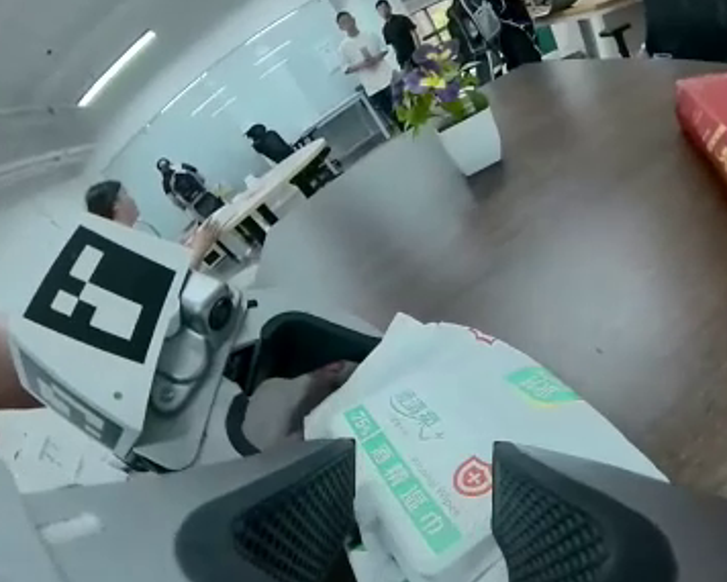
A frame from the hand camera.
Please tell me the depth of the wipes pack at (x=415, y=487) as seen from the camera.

Approx. 4.6 inches.

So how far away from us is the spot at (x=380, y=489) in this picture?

Approx. 4.9 inches.

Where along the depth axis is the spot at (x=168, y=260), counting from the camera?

Approx. 6.0 inches.

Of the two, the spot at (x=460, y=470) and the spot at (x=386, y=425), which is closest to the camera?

The spot at (x=460, y=470).

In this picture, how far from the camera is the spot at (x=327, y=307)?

Approx. 8.8 inches.

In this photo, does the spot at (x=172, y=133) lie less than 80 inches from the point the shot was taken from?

No.

